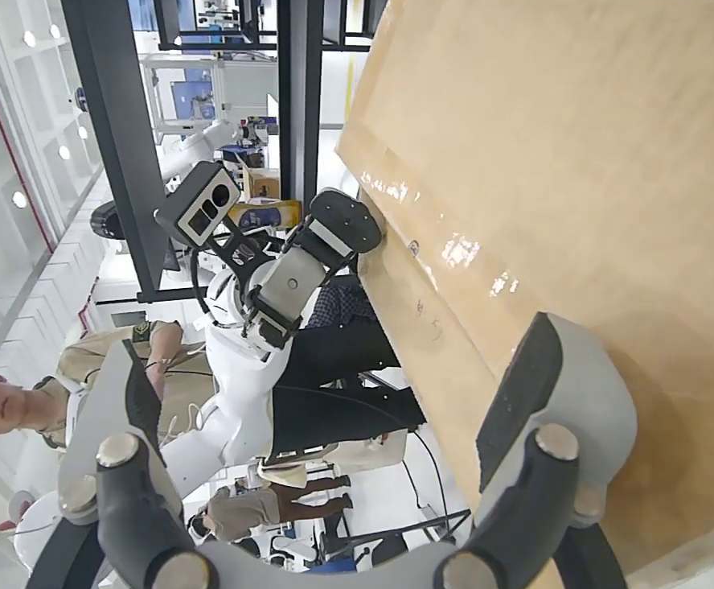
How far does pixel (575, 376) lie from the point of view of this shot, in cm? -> 8.0 centimetres.
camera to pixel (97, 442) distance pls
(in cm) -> 8.0 centimetres.
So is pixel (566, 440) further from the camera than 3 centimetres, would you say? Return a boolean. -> True
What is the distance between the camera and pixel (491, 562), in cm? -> 6.0 centimetres.
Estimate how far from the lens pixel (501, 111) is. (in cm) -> 15.1 centimetres.
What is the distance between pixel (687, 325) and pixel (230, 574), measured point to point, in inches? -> 4.4 inches.
